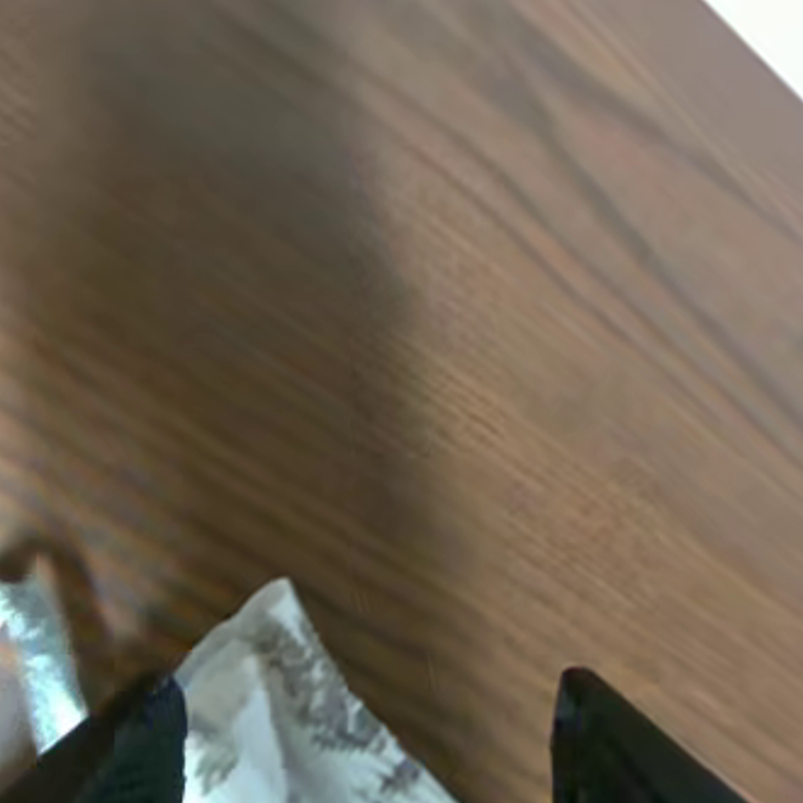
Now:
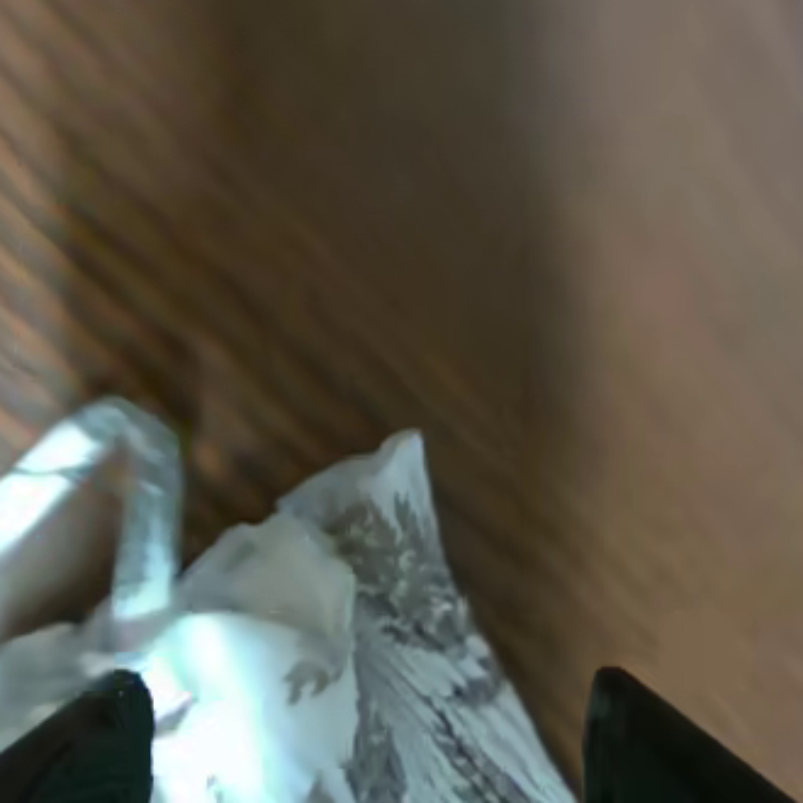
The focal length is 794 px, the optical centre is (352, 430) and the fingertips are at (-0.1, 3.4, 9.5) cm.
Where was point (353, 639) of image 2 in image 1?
[279, 749]
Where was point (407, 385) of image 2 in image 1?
[264, 555]
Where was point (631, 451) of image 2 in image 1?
[492, 545]
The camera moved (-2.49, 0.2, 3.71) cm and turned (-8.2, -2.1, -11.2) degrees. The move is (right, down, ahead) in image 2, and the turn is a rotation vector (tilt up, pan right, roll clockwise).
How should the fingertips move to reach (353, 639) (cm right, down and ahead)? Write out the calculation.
Match in image 1: (279, 749)
Lens distortion: small
Without the rotation = (279, 749) rotated by (8.2, 2.1, 11.2) degrees = (264, 607)
Disparity in x = 264 - 353 = -89 px
Pixels from centre = 264 - 352 = -88 px
Depth = (focal length * move right - pixels from centre * move ahead) / disparity = (794 * (-2.49) - (-88) * 3.71) / (-89) = (-1977.06 - (-326.48)) / (-89) = -1650.58 / (-89) = 18.5 cm
Right of the camera = (x - centre x) * depth / focal length = (353 - 352) * 18.5 / 794 = 0.0 cm
Down from the camera = (y - centre y) * depth / focal length = (639 - 430) * 18.5 / 794 = 4.9 cm
From the fingertips = (right, down, depth) - fingertips = (0.0, 4.9, 18.5) - (-0.1, 3.4, 9.5) = (0.1, 1.5, 9.0) cm
Between the fingers? no
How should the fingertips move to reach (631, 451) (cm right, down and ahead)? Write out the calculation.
Match in image 1: (492, 545)
Lens distortion: small
Without the rotation = (492, 545) rotated by (8.2, 2.1, 11.2) degrees = (506, 459)
Disparity in x = 506 - 631 = -125 px
Pixels from centre = 506 - 352 = 154 px
Depth = (focal length * move right - pixels from centre * move ahead) / disparity = (794 * (-2.49) - 154 * 3.71) / (-125) = (-1977.06 - 571.34) / (-125) = -2548.4 / (-125) = 20.4 cm
Right of the camera = (x - centre x) * depth / focal length = (631 - 352) * 20.4 / 794 = 7.2 cm
Down from the camera = (y - centre y) * depth / focal length = (451 - 430) * 20.4 / 794 = 0.5 cm
From the fingertips = (right, down, depth) - fingertips = (7.2, 0.5, 20.4) - (-0.1, 3.4, 9.5) = (7.3, -2.9, 10.9) cm
Between the fingers? no
